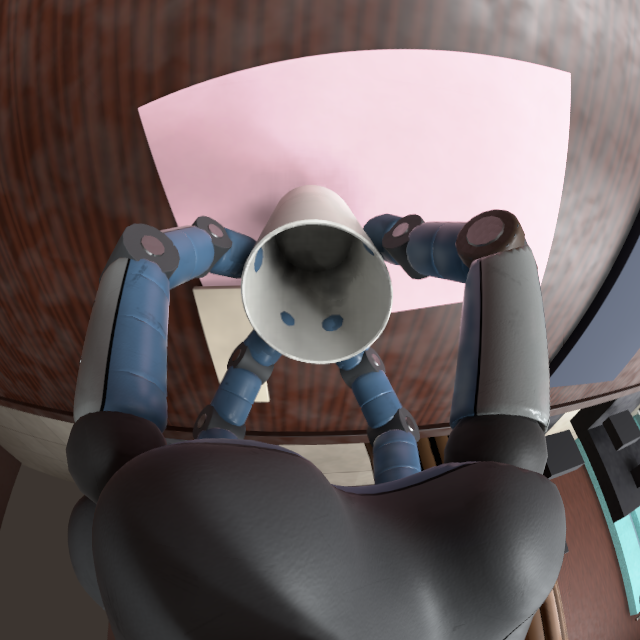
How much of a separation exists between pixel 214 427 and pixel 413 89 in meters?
0.252

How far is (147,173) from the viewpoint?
0.675 ft

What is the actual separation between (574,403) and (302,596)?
0.732 metres

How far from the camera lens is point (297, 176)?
217 mm

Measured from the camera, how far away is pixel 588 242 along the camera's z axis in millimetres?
256

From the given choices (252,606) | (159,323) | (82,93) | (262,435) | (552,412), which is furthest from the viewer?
(552,412)

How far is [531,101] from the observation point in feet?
0.549

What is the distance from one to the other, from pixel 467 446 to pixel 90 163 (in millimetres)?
308

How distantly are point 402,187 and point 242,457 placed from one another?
9.40 inches

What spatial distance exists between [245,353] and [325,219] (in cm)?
8.5

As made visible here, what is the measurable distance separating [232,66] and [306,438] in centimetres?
47.1

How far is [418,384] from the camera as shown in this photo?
0.397 meters

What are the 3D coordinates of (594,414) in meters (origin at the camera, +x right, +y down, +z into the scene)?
(1.496, 0.515, 1.165)

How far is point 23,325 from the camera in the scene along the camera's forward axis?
299 mm

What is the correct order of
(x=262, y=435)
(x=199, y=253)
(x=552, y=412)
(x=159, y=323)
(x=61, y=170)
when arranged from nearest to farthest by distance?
(x=159, y=323)
(x=199, y=253)
(x=61, y=170)
(x=262, y=435)
(x=552, y=412)

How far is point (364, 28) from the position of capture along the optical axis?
0.145 meters

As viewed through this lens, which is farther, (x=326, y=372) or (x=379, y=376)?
(x=326, y=372)

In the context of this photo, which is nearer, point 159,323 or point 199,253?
point 159,323

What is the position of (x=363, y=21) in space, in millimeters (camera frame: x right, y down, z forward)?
(30, -205, 141)

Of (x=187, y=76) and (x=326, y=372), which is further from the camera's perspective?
(x=326, y=372)

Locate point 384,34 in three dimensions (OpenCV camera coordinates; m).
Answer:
(0.045, -0.199, 0.148)

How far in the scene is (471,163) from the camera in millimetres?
209

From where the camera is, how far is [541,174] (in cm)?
20.9
